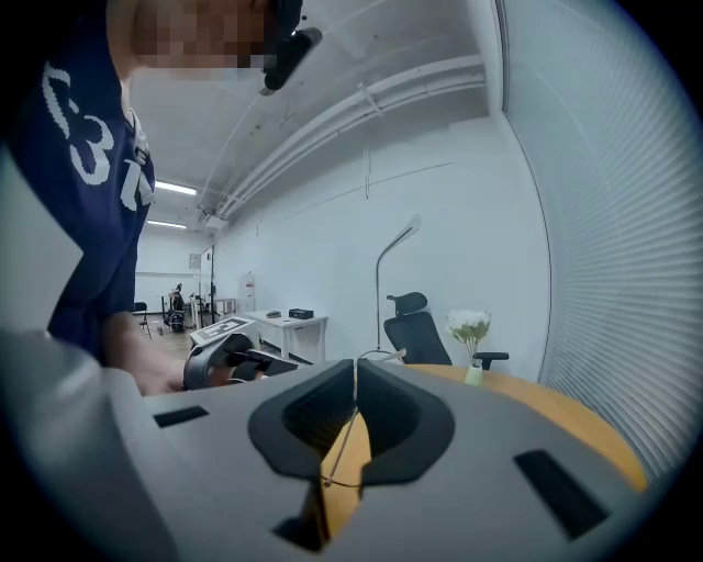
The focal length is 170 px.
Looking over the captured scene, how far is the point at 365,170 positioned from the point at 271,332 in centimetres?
274.3

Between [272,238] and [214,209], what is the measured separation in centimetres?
281.6

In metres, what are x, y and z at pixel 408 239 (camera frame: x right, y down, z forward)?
(0.459, -0.342, 1.394)

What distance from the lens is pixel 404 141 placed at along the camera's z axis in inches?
55.37

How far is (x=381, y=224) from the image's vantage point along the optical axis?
153.9 centimetres

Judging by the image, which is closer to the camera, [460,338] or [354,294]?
[460,338]

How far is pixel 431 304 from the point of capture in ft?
4.17

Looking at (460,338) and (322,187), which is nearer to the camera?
(460,338)

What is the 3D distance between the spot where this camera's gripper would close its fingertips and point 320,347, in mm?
2020

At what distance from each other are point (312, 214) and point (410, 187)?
4.221 feet

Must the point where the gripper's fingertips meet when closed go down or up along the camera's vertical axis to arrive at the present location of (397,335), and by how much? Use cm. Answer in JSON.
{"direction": "down", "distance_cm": 30.0}

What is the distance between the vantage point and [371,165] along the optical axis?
5.314 ft

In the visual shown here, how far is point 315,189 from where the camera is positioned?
2077mm

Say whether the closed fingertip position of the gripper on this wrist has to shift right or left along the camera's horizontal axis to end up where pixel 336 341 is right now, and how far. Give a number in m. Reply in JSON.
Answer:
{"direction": "left", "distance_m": 0.209}

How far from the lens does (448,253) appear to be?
120.1 cm

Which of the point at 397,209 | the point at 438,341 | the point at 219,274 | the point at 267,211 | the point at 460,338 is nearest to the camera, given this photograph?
the point at 460,338

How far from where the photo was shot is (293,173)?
2.40 metres

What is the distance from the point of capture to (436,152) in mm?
1232

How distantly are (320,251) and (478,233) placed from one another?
1640mm

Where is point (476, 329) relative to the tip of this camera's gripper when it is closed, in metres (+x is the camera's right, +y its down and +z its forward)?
(0.343, 0.090, 0.287)

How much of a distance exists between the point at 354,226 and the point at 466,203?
107.8 centimetres

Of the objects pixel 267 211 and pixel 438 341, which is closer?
pixel 438 341

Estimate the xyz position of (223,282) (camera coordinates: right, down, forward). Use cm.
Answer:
(-384.9, 11.1, 408.9)

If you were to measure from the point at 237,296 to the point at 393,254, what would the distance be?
10.276ft

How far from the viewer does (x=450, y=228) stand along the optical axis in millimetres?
1188

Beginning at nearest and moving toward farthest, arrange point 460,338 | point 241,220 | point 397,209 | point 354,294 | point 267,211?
point 460,338 < point 397,209 < point 354,294 < point 267,211 < point 241,220

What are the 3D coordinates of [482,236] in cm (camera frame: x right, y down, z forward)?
(95.2, -31.8, 104.5)
